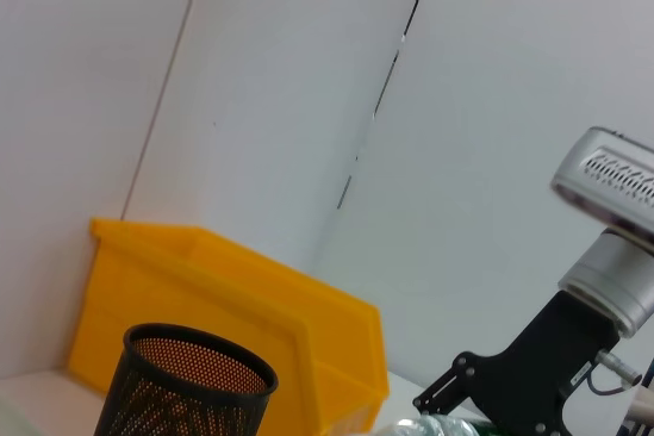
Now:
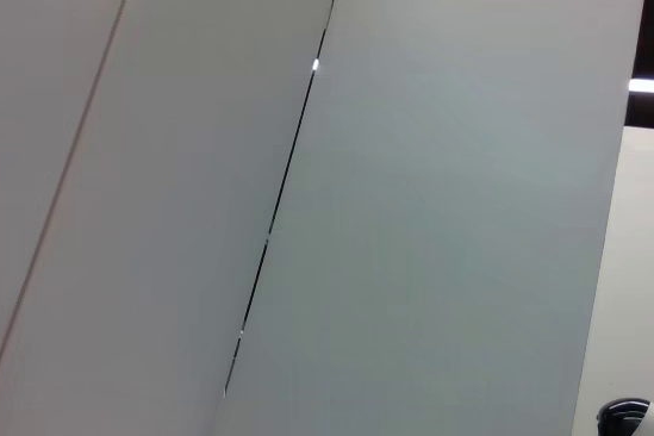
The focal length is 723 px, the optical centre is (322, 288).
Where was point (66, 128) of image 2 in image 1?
out of view
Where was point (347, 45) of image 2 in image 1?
out of view
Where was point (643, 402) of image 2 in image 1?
out of view
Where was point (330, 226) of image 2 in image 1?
out of view
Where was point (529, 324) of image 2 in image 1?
out of view
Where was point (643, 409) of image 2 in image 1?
out of view
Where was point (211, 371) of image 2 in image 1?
[383, 37]
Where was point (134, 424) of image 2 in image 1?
[310, 76]
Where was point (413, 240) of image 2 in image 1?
out of view
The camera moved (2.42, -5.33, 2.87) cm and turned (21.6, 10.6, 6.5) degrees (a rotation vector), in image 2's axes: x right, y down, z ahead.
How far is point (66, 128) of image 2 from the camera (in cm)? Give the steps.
Same point in image 1: out of view, so can't triangulate
Estimated depth ≈ 52.2 cm
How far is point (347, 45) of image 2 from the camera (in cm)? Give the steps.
Same point in image 1: out of view, so can't triangulate
Estimated depth ≈ 97.4 cm
